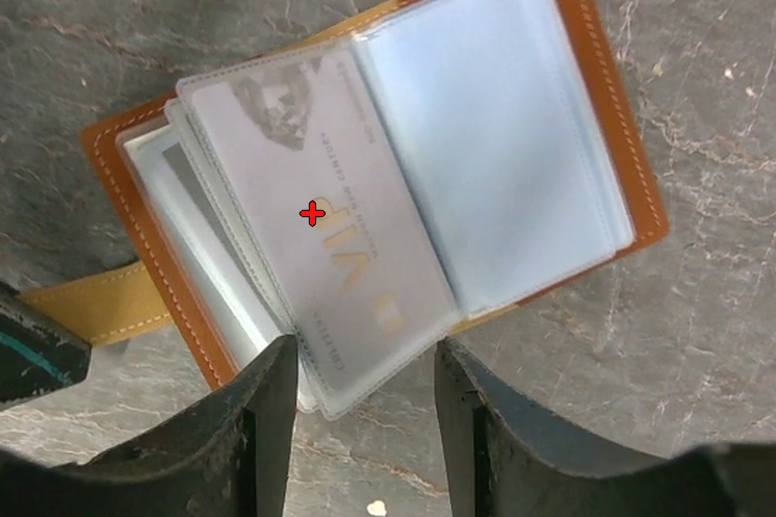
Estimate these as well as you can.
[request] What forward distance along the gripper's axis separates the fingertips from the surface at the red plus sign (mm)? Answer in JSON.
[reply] {"estimate_mm": 28}
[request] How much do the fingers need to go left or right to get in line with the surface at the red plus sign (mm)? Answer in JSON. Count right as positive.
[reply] {"right_mm": -14}
